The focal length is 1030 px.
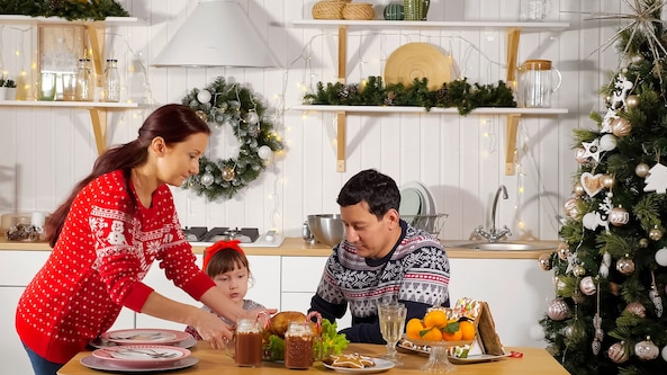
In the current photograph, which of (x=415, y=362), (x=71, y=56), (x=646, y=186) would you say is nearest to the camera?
(x=415, y=362)

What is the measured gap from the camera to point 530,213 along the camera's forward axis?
5.00m

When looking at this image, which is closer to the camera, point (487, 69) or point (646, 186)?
point (646, 186)

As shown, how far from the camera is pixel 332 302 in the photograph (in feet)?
9.96

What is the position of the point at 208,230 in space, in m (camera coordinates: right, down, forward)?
(-0.60, 0.21, 4.94)

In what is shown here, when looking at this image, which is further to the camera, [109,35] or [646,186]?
[109,35]

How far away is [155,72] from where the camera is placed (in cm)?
497

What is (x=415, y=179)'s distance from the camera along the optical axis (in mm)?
4978

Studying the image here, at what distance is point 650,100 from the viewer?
382cm

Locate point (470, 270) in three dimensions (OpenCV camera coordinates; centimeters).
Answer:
(59, 36, 441)

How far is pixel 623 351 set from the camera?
3801 millimetres

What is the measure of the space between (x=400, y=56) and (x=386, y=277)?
223cm

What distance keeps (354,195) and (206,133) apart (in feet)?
1.43

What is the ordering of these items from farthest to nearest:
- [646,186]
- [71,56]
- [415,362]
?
[71,56] > [646,186] > [415,362]

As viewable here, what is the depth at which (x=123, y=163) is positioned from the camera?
8.85 ft

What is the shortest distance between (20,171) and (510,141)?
2.37 m

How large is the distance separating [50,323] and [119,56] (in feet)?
8.17

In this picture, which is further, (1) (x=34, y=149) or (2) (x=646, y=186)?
(1) (x=34, y=149)

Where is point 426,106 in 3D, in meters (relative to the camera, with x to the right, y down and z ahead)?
(0.42, -0.37, 4.68)

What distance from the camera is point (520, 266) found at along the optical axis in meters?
4.42

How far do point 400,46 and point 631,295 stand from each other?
1722 mm

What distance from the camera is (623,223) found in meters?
3.82

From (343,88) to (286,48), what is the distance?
0.40 metres
